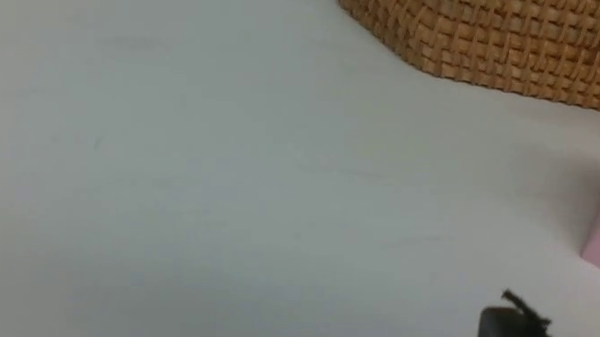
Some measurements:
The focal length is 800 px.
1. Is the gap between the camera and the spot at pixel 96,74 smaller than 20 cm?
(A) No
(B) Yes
(A)
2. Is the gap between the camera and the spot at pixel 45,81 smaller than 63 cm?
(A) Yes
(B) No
(A)
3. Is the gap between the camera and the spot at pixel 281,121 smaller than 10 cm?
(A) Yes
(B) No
(B)
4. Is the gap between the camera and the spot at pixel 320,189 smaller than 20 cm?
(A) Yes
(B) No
(B)
